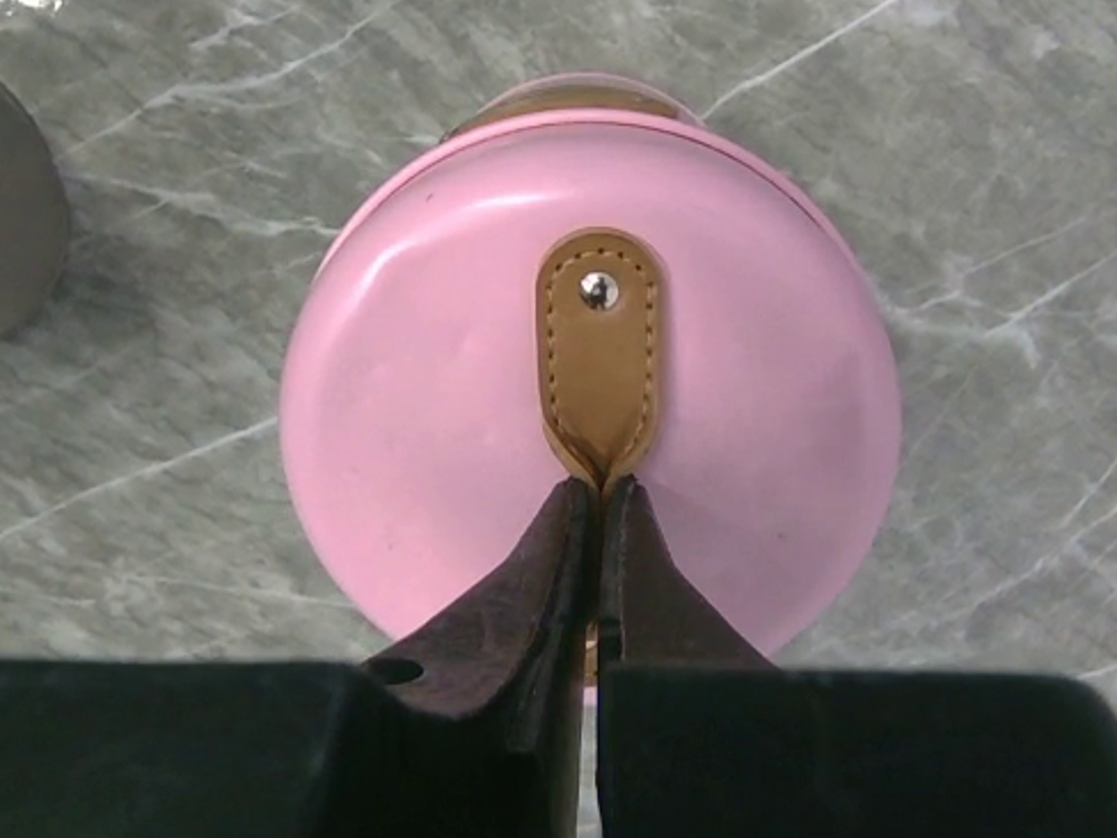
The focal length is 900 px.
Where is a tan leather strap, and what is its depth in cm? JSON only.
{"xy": [598, 305], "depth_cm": 13.6}
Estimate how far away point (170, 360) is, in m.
0.305
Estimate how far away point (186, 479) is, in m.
0.322
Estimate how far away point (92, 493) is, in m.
0.322
